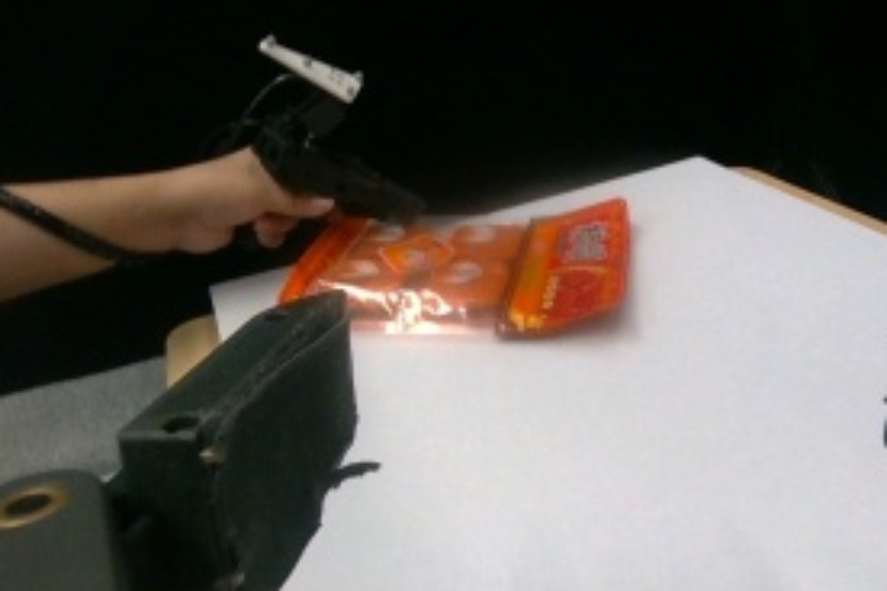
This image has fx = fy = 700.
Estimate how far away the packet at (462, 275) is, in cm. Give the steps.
Actual size ≈ 26.1 cm
Edges: (283, 286), (626, 265)
Size in pixels = √((626 − 283)² + (286 − 265)²) = 344 px
Depth = focal length × actual size ÷ size in pixels = 700 × 26.1 ÷ 344 = 53.1 cm
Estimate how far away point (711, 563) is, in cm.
30.9
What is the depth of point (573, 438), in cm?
38.8
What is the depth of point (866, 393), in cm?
39.8
